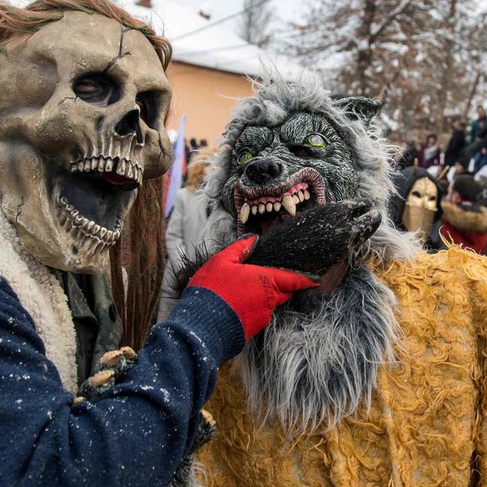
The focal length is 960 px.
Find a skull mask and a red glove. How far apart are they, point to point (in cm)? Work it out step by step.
Skull mask: at (75, 136), depth ≈ 107.2 cm
Red glove: at (249, 284), depth ≈ 112.7 cm
Gap across the image ≈ 25.6 cm
Depth gap = 112.7 - 107.2 = 5.5 cm
Distance = √(gap across the image² + depth gap²) = √(25.6² + 5.5²) = 26.2 cm
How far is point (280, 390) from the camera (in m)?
1.33
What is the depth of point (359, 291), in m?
1.40
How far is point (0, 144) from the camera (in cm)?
109.3
